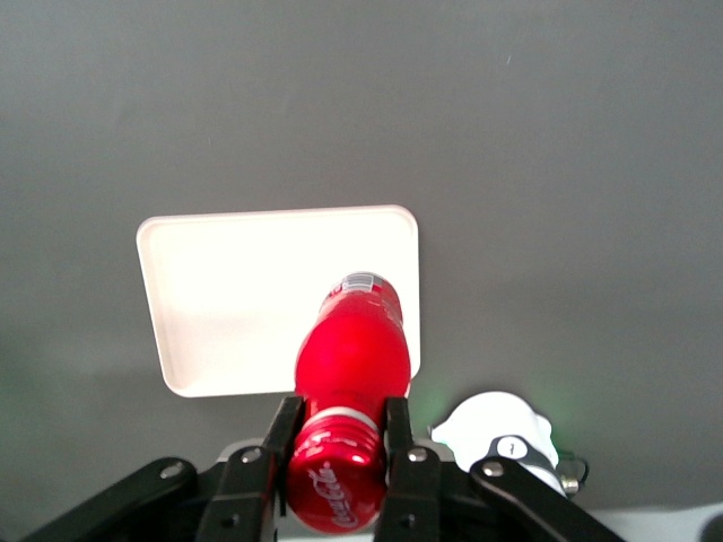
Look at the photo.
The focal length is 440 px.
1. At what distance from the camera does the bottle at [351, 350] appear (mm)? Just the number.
168
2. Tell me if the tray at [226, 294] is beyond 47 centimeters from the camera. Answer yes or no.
Yes.
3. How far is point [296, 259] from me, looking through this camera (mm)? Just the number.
604
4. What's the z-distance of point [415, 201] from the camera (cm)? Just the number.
58.7
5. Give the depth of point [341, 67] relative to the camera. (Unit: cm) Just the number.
53.6
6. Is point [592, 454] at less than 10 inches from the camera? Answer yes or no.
No.
